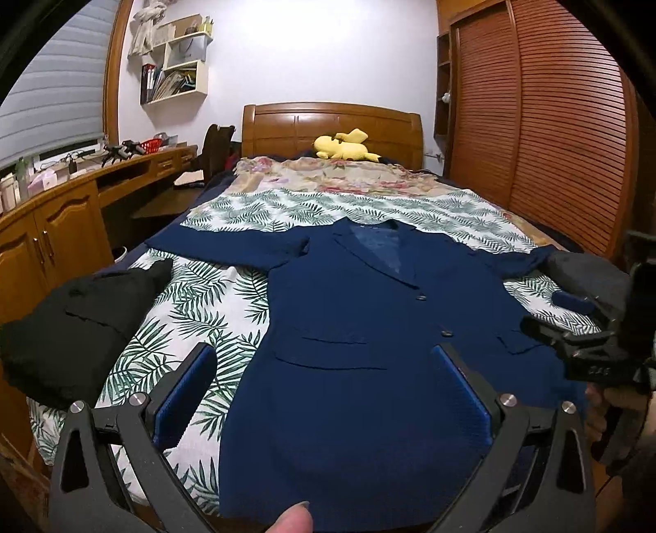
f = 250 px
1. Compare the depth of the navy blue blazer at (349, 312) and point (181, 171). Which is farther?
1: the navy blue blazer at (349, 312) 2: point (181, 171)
2
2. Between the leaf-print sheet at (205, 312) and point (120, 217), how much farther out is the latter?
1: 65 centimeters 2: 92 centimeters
1
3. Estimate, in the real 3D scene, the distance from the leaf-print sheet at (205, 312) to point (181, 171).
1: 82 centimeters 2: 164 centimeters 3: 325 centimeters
2
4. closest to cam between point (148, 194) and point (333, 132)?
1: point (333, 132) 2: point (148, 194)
2
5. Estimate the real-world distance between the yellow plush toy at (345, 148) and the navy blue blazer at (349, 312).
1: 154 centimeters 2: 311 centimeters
1
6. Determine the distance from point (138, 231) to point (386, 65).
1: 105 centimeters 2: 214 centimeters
2
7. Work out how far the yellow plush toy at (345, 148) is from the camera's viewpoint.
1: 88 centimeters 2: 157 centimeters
2
